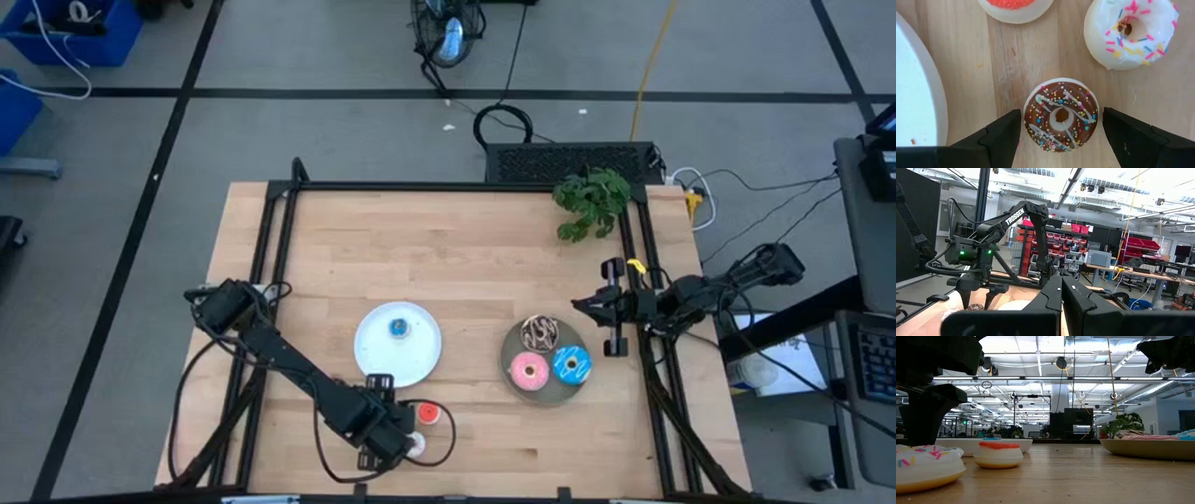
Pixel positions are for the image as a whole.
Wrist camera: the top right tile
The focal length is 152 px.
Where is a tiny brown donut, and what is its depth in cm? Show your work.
Pixel: (1061, 115)
Edge pixels: (1024, 115), (1097, 115)
Span in the image = 1097 − 1024 = 73 px
True span ≈ 4.4 cm
Distance from the camera = focal length × true span / span in the image = 152 × 4.4 / 73 = 9.2 cm
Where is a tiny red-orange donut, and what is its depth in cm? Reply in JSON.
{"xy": [1015, 7], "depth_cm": 7.7}
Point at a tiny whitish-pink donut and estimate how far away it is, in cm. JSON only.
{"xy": [1132, 30], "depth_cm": 8.7}
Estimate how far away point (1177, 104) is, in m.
0.10
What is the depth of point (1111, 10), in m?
0.08
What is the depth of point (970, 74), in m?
0.11
